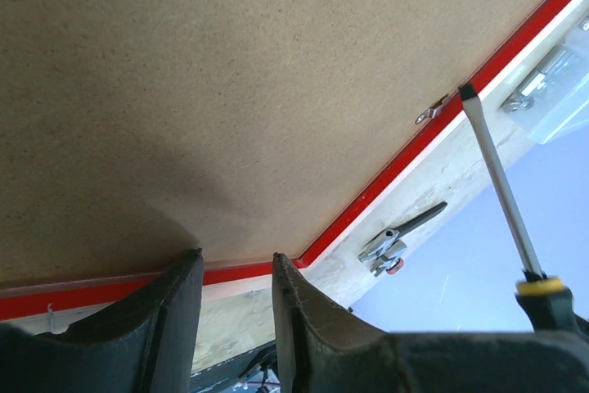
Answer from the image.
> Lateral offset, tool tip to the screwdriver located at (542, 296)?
0.130 meters to the right
